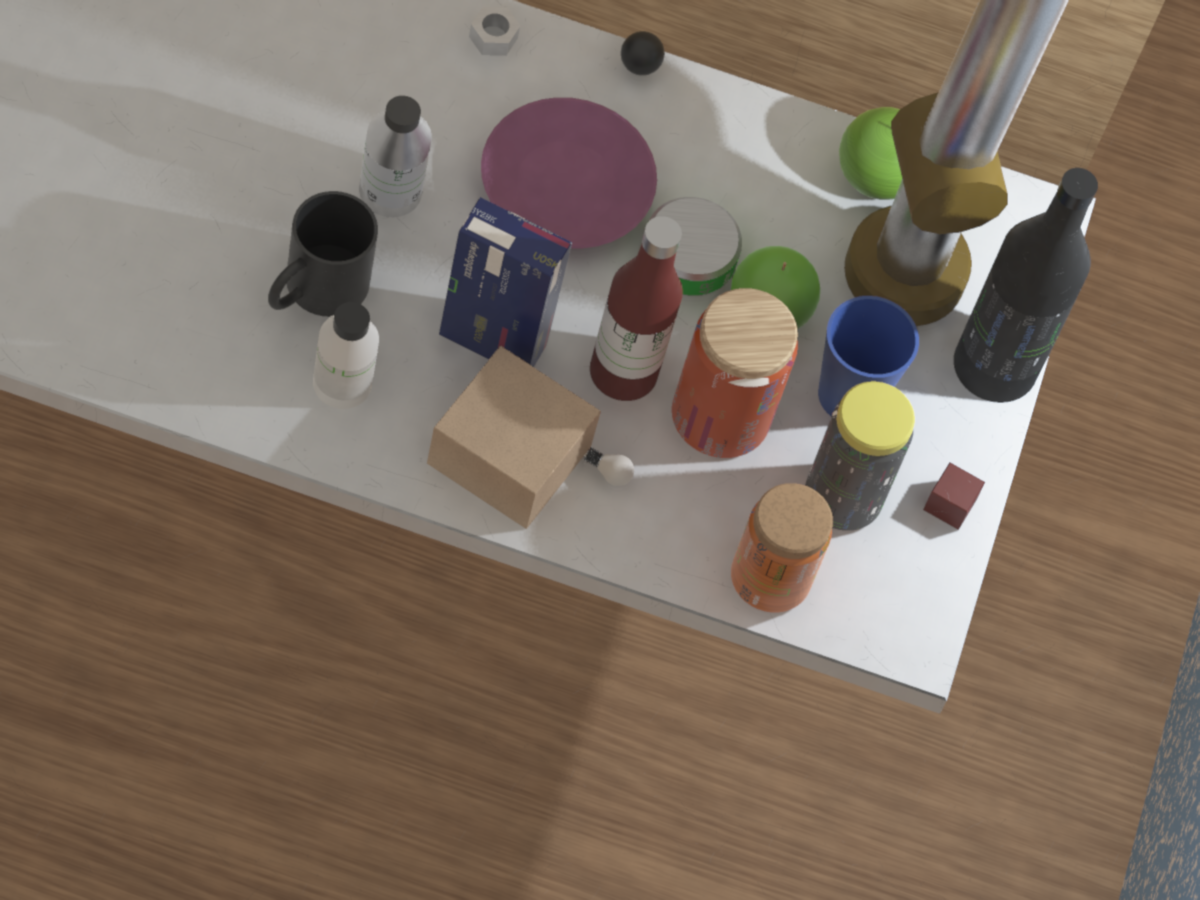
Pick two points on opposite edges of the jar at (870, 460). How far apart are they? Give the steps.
Real size ≈ 6.8 cm
Opposite edges: (822, 439), (897, 472)
Apparent size = √((897 - 822)² + (472 - 439)²) = 82 px
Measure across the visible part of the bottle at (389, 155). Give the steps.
Real size ≈ 5.5 cm
Opposite edges: (364, 151), (427, 161)
Apparent size = √((427 - 364)² + (161 - 151)²) = 64 px
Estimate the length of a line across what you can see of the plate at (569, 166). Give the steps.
Real size ≈ 15.4 cm
Opposite edges: (497, 125), (647, 210)
Apparent size = √((647 - 497)² + (210 - 125)²) = 172 px
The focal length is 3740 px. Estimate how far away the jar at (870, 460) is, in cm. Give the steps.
Depth = focal length · real size / apparent size = 3740 · 6.8 / 82 = 310.1 cm
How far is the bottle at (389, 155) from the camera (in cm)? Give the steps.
Depth = focal length · real size / apparent size = 3740 · 5.5 / 64 = 321.4 cm
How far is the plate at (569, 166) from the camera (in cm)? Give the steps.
Depth = focal length · real size / apparent size = 3740 · 15.4 / 172 = 334.9 cm
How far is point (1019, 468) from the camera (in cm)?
396.5
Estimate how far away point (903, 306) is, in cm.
325.2
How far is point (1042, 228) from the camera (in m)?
3.064
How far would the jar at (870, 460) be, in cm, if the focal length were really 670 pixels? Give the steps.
Depth = focal length · real size / apparent size = 670 · 6.8 / 82 = 55.6 cm
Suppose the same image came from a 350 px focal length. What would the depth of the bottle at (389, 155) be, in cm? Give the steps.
Depth = focal length · real size / apparent size = 350 · 5.5 / 64 = 30.1 cm
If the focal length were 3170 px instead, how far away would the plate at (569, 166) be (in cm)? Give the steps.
Depth = focal length · real size / apparent size = 3170 · 15.4 / 172 = 283.8 cm
